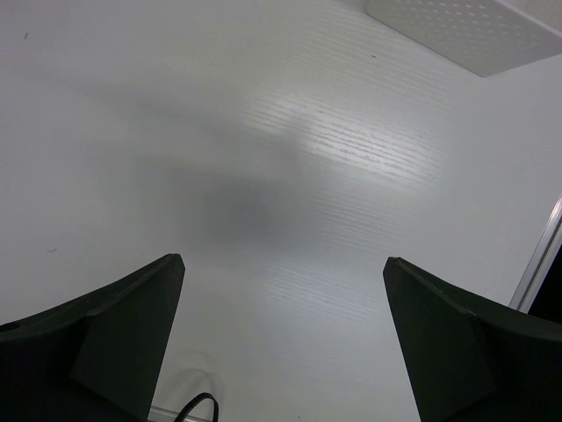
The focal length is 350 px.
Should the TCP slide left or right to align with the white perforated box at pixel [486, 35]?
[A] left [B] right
[B]
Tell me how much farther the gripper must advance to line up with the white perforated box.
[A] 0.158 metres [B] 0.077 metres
[A]
